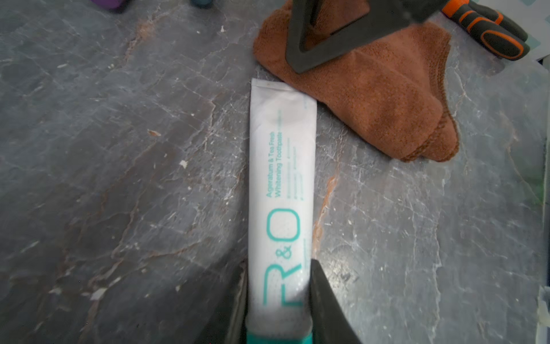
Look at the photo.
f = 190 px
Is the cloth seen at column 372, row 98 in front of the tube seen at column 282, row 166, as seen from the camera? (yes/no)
No.
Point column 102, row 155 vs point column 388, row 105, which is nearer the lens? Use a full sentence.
Of point column 388, row 105 and point column 102, row 155, the one nearer the lens is point column 102, row 155.
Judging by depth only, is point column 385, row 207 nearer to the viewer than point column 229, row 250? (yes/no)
No.
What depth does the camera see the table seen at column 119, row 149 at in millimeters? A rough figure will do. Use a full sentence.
The distance from the camera to the table seen at column 119, row 149 comes out to 104 mm.
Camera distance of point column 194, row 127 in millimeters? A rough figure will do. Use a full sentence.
Seen from the camera, point column 194, row 127 lies at a depth of 119 mm.
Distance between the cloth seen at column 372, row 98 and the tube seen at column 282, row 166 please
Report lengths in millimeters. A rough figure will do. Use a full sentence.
The distance from the cloth seen at column 372, row 98 to the tube seen at column 282, row 166 is 81 mm.
